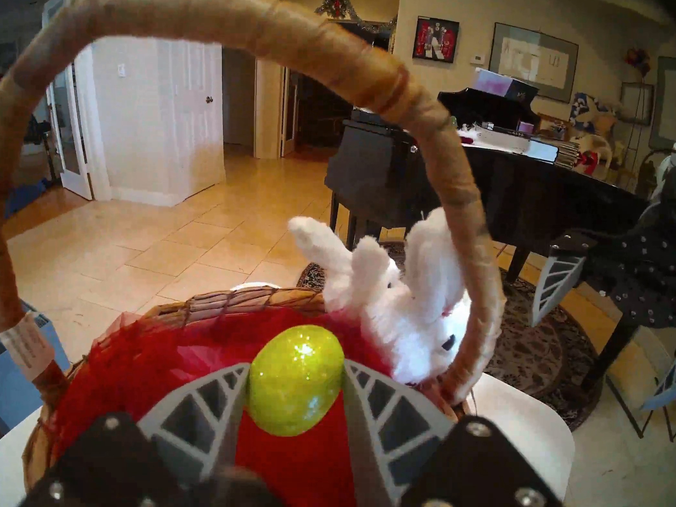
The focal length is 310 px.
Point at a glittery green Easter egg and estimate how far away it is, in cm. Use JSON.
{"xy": [296, 380], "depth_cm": 11.2}
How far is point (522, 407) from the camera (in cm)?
30.7
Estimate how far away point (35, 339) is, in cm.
13.0
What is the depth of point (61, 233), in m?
2.278
